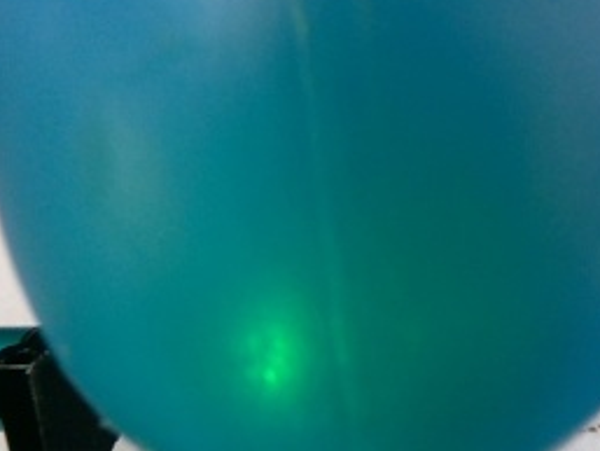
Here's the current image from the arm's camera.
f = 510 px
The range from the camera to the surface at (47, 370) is 0.066 m.
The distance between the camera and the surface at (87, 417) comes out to 0.075 m.
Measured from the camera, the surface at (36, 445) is 0.063 m away.
